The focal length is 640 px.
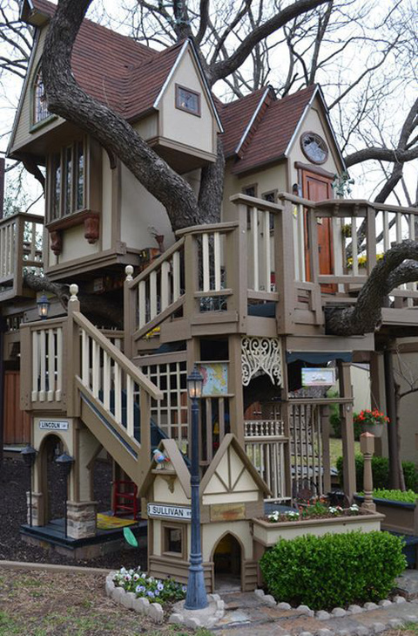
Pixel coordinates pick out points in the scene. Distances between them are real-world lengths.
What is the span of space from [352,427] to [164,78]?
248 inches

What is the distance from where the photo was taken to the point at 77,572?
23.7 feet

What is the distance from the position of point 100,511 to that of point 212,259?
15.0 ft

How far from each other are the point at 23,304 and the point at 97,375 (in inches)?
239

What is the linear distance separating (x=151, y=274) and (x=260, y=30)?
6397 millimetres

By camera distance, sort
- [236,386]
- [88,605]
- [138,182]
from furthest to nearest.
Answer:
[138,182] > [236,386] > [88,605]

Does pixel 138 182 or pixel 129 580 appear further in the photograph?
pixel 138 182

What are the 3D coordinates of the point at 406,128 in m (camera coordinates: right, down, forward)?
(4.72, -4.53, 15.32)

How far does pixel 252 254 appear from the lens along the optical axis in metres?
9.74

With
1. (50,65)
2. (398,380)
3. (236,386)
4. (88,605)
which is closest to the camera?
(88,605)

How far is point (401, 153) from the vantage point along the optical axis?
14219 millimetres

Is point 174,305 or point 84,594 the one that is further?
point 174,305

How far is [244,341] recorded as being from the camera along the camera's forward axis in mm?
7570

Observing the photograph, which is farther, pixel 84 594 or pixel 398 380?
pixel 398 380

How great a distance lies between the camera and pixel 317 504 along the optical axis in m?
6.88

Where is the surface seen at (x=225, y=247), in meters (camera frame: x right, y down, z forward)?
(0.20, -0.84, 7.64)

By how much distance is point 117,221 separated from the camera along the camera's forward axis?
1033 centimetres

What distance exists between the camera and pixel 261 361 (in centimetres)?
766

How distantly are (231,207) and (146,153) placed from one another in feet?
9.44

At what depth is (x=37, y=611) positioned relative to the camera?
6059 millimetres

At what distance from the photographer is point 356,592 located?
6156 mm

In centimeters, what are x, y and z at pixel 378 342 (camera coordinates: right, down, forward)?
(293, 42, 1107)

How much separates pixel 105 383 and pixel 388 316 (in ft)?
12.9
